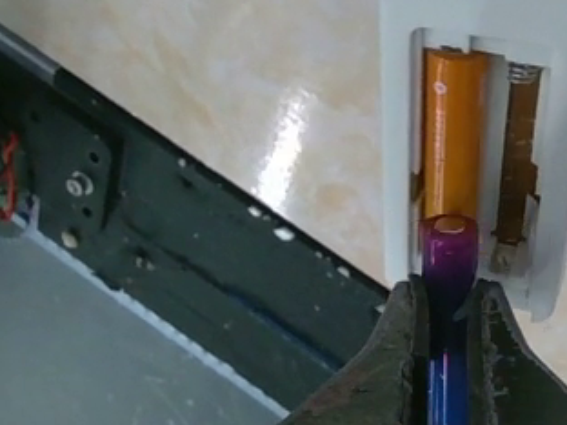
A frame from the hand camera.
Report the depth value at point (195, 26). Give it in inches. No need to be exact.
14
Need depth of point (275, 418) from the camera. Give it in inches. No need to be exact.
19
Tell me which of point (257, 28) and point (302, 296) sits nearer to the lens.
point (257, 28)
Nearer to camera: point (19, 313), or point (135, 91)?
point (135, 91)
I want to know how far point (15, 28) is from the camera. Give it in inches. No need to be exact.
17
